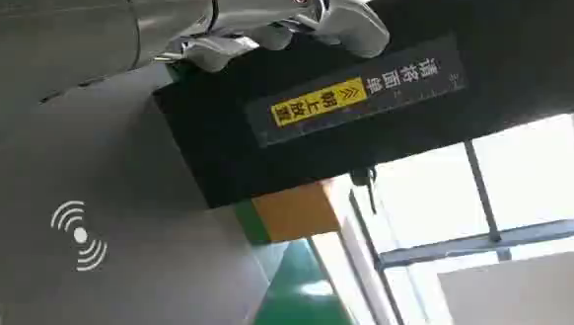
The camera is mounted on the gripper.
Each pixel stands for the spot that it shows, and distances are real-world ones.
How far is point x=419, y=106 from point x=484, y=111? Answer: 58 millimetres
How far away does the column near x=409, y=76 sit from the point where this was shot? Answer: 391 millimetres
Point x=529, y=2 nearer to the lens than point x=12, y=204? Answer: no
Find the depth of point x=419, y=106. Answer: 401 millimetres
